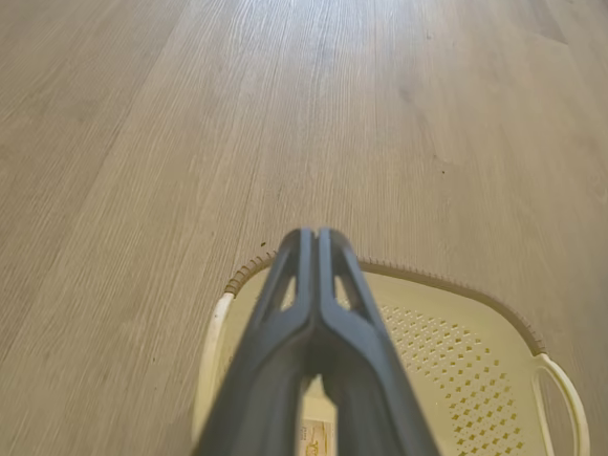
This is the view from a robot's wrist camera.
Query: Which is farther away in this picture, the surface at <136, 383> or the surface at <580, 13>?
Result: surface at <580, 13>
Query: How far away from the viewer does the surface at <108, 0> sit? In millimeters, please. Leave out the unit.
Result: 864
Query: Find the distance between the surface at <493, 60> and the camera. In millimeters, please. Leave out the unit.
Result: 1098
Query: Estimate the depth separation of the surface at <200, 279> relative to the surface at <513, 453>. In millimeters, please. Leave out the unit.
Result: 136
Query: How far is the surface at <493, 60> to the surface at <513, 453>? In millimeters, please. Leave out the unit.
Result: 889
Query: How much distance separates the camera from the surface at <158, 303>? In millimeters, please. Leave out the unit.
Result: 569
